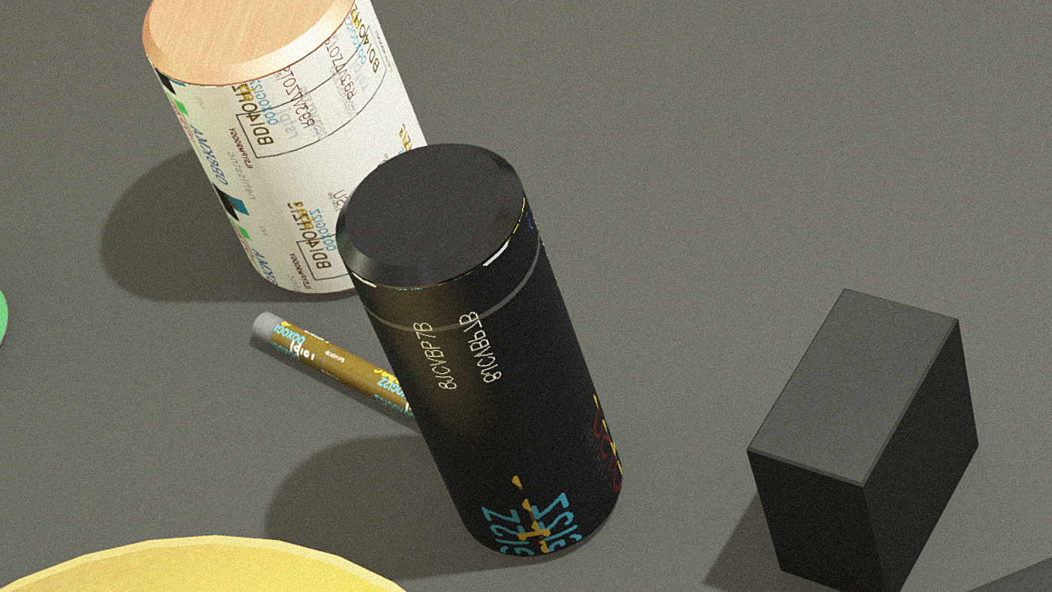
Input: From where the camera stands, is the box at (x=866, y=444) or the point at (x=620, y=407) closer? Format: JSON
Output: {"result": "box at (x=866, y=444)"}
Input: what is distance of the can at (x=283, y=119) to the camera
(Unit: centimeters) A rough figure will do. Format: JSON
Output: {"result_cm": 71}
Input: Let me know the depth of the pen at (x=331, y=361). (Unit: centimeters) A rough figure will do. Format: JSON
Output: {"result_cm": 74}
Input: Camera distance of the point at (x=779, y=303) in centimeters? A rough figure will do. Format: JSON
Output: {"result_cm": 72}
Input: How far into the scene is the point at (x=465, y=425), counting from the camera in centimeters? A rough figure will do. Format: JSON
Output: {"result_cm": 63}
Input: What distance separates the point at (x=276, y=173) from the camera in centimeters? A rough figure will do. Format: JSON
Output: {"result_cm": 73}
Input: At what distance from the camera does the point at (x=391, y=34) appear in centimeters? A rough figure will do. Format: JSON
Output: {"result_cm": 86}
Input: Not the pixel distance, the real one: how far is the point at (x=678, y=518) from the can at (x=283, y=119) in centimeters? A rough figure will do. Format: JSON
Output: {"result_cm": 18}
